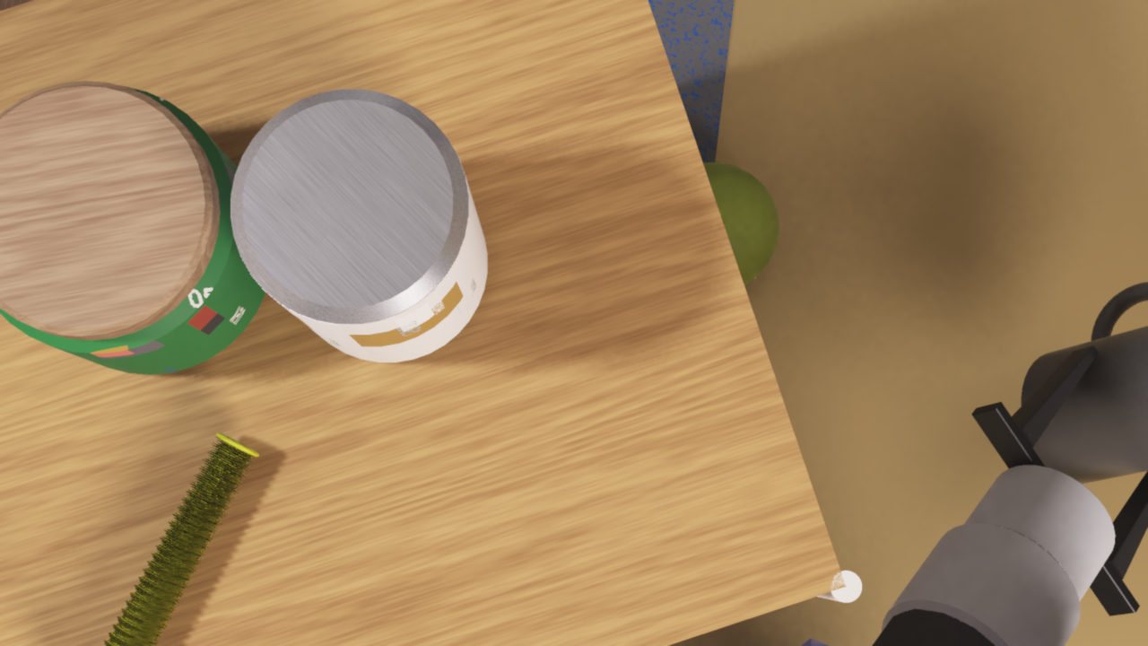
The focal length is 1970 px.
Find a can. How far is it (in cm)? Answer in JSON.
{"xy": [361, 224], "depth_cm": 54.0}
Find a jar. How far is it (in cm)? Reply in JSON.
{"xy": [118, 230], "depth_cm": 56.4}
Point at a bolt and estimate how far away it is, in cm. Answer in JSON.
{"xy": [182, 546], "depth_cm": 63.3}
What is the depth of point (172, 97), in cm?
66.9
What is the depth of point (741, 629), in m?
1.129
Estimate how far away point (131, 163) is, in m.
0.566
